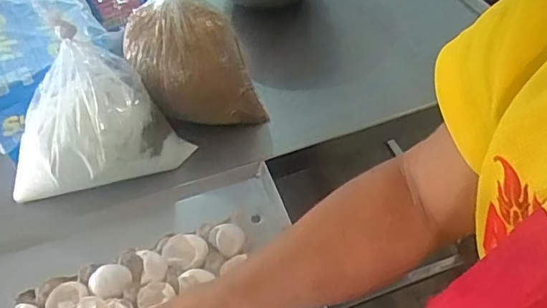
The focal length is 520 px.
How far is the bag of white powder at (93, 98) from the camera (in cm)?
74.3
